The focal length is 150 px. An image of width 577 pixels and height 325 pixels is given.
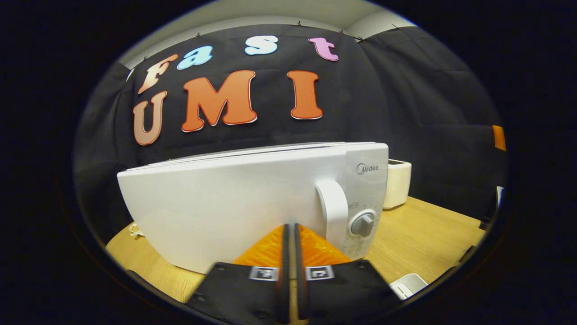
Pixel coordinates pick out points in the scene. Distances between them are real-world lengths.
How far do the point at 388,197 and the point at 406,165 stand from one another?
12.8cm

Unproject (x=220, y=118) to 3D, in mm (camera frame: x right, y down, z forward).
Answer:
(-315, -240, 581)

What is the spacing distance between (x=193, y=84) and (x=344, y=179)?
0.815m

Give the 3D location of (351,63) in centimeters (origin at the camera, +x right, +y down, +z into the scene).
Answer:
(38.2, -70.0, 60.5)

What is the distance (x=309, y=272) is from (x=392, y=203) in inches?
17.55

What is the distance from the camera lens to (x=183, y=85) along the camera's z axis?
0.491 meters

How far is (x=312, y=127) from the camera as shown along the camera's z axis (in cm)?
65.9

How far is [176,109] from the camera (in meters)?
0.512

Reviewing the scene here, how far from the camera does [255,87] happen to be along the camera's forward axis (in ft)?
1.899

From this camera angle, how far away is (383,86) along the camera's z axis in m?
0.605

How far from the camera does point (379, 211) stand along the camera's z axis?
15.9cm

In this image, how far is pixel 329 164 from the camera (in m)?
0.135

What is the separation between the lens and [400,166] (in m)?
0.343

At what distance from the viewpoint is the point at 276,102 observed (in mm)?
608

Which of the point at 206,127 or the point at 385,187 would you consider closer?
the point at 385,187

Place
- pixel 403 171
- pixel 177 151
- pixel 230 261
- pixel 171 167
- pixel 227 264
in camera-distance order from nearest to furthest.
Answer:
pixel 227 264
pixel 171 167
pixel 230 261
pixel 403 171
pixel 177 151

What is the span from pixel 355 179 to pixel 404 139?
76.4 cm

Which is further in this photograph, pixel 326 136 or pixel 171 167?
pixel 326 136

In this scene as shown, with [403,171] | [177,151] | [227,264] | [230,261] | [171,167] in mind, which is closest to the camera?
[227,264]

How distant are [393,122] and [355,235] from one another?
32.43 inches

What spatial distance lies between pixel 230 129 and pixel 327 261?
2.145 ft

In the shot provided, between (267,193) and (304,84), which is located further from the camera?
(304,84)

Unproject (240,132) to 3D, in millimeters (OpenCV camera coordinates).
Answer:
(-220, -167, 614)
